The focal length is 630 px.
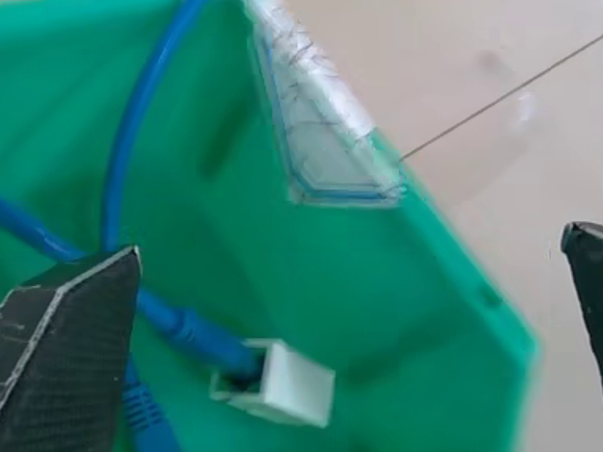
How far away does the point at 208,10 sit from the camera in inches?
6.92

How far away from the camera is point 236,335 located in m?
0.209

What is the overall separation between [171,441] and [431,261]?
9.0 centimetres

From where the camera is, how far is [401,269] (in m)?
0.174

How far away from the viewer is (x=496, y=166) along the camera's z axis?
344 millimetres

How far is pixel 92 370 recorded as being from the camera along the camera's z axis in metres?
0.078

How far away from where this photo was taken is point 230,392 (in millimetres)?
194

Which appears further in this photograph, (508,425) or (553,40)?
(553,40)

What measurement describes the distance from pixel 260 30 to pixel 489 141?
21.9 centimetres

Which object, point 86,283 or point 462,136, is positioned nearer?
point 86,283

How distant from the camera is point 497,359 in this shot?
162 mm

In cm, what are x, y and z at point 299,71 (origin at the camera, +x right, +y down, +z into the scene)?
(0.0, -4.1, 16.6)

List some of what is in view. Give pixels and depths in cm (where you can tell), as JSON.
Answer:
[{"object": "blue cable", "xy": [147, 98]}, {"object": "white coupler", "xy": [274, 383], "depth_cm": 18.4}, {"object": "bin", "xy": [424, 275], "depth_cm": 17.0}]

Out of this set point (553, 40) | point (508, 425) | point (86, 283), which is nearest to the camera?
point (86, 283)

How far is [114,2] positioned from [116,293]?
98 millimetres

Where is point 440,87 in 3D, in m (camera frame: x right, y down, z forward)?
(0.081, -0.081, 0.363)

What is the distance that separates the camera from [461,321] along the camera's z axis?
0.167m
